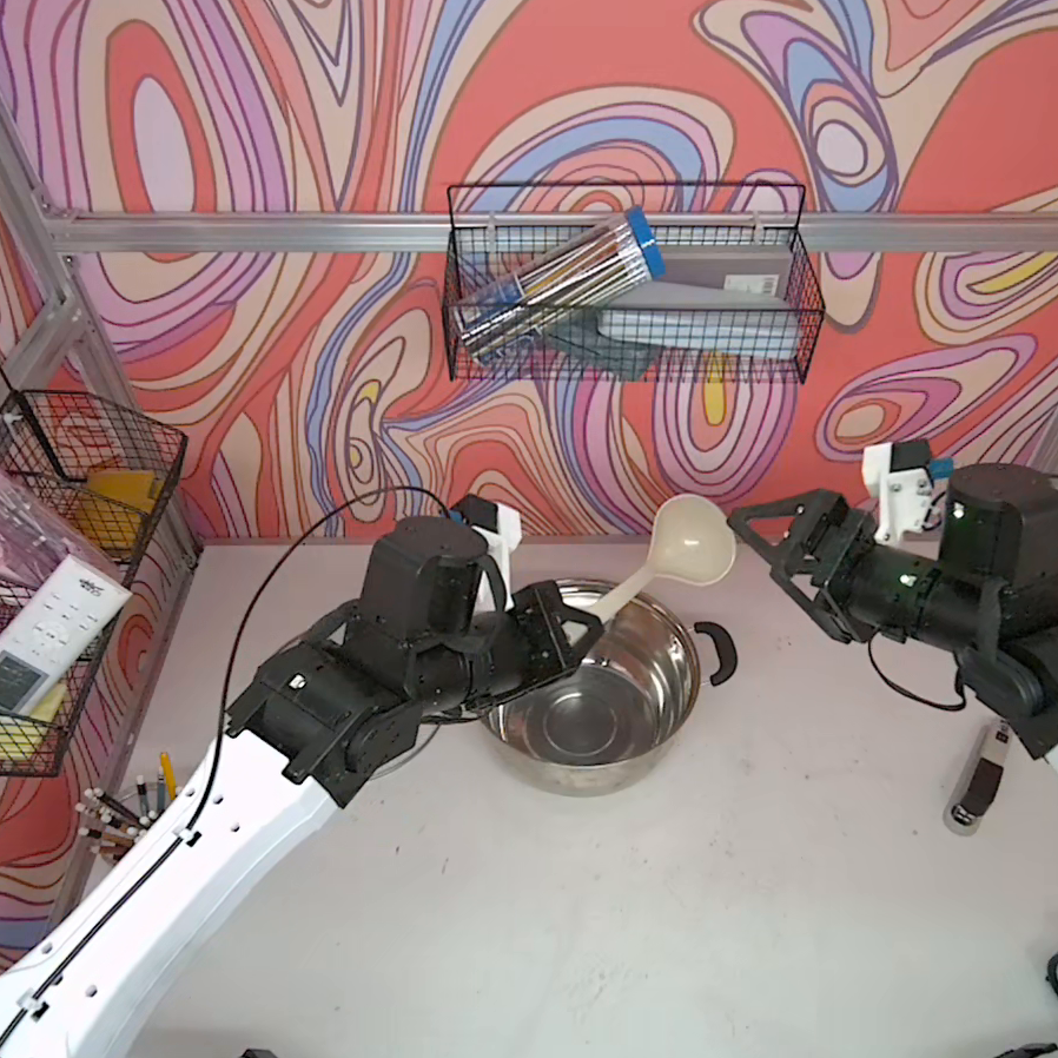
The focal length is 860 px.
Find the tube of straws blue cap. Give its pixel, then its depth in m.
(622, 256), 0.789 m
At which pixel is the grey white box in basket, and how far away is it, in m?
(733, 298), 0.900 m
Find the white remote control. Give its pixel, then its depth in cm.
(63, 616), 69.3 cm
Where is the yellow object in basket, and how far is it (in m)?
(112, 503), 0.792 m
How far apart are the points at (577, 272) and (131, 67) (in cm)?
46.0
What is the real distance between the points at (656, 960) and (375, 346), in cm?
76.0
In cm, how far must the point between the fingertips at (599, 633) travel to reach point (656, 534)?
18.0
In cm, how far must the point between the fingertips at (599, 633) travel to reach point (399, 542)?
23.2
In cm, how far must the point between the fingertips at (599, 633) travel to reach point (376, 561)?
23.9
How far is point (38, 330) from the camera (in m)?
0.903
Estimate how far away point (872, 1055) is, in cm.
80.8
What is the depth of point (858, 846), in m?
0.930
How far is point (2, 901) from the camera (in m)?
0.865
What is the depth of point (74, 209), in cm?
89.3
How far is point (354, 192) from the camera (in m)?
0.905
